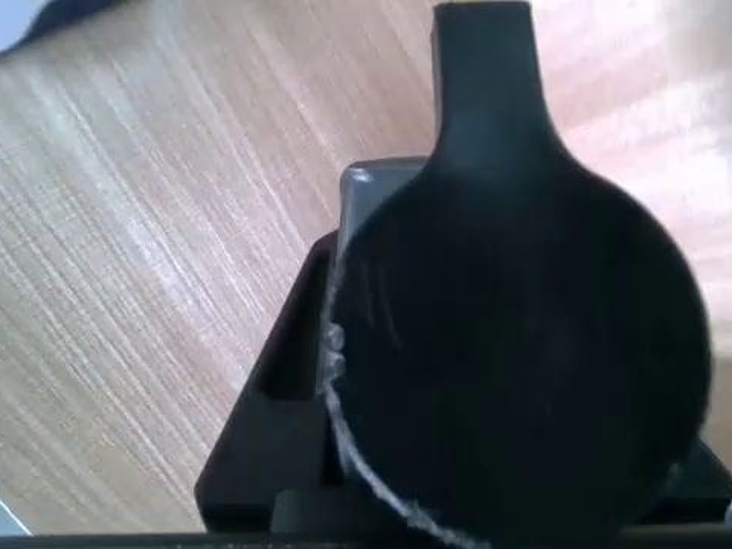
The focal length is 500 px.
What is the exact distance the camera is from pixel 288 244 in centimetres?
32.6

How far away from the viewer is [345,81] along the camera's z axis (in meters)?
0.36

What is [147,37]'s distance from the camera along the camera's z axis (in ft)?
0.97

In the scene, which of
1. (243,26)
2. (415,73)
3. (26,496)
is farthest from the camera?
(415,73)

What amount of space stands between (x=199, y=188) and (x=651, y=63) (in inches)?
13.23

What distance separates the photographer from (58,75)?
0.27 metres

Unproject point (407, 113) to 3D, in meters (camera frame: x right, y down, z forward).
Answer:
(0.032, -0.122, 0.379)

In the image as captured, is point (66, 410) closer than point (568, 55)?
Yes

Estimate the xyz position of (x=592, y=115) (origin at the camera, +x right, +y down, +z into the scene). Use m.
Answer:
(0.194, -0.137, 0.420)

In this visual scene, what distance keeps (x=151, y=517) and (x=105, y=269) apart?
0.14 m

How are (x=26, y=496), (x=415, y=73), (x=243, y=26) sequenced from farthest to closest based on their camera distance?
1. (x=415, y=73)
2. (x=243, y=26)
3. (x=26, y=496)

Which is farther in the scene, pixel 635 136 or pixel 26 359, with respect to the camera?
pixel 635 136

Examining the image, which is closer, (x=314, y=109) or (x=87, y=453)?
(x=87, y=453)

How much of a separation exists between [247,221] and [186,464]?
147 mm

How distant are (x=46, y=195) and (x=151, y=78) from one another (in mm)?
90

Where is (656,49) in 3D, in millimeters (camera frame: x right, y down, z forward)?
(212, -164, 355)

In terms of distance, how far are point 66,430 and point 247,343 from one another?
0.338ft

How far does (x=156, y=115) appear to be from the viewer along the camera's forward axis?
295 mm

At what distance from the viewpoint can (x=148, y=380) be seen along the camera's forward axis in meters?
0.28

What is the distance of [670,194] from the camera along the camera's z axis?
40.7 centimetres

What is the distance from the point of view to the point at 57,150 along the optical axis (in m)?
0.27

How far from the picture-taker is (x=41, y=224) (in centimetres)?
26.5

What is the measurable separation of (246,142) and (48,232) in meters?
0.12
